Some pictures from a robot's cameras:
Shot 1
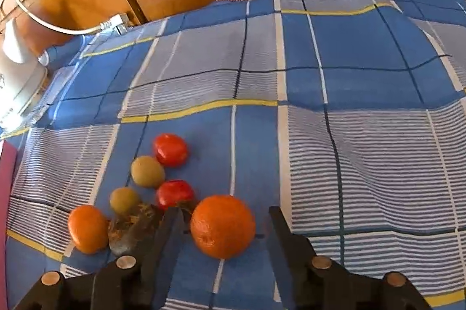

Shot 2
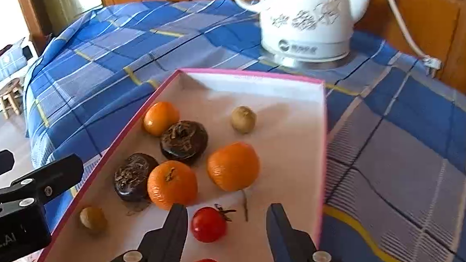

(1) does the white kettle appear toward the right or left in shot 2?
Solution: right
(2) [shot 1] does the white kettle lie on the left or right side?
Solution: left
